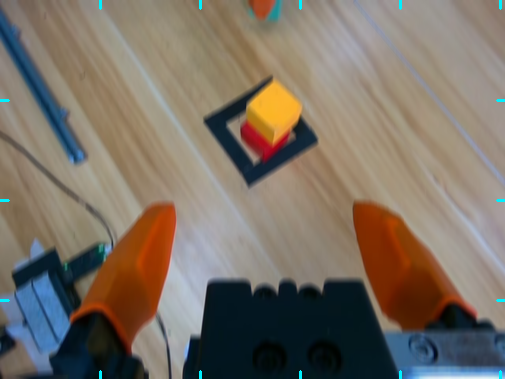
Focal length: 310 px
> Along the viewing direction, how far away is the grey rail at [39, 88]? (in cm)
37.4 cm
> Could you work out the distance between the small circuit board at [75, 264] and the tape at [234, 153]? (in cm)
22.0 cm
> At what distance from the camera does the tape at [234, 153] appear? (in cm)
37.4 cm
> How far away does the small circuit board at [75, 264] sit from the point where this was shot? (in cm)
34.3 cm
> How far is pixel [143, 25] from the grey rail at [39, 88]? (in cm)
15.2 cm
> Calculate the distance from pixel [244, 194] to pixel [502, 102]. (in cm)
34.2 cm
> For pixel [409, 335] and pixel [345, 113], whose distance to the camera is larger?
pixel [345, 113]
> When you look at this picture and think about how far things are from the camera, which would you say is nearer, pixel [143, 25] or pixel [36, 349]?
pixel [36, 349]
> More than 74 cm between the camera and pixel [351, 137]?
no
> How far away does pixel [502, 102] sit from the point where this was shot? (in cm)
38.3 cm
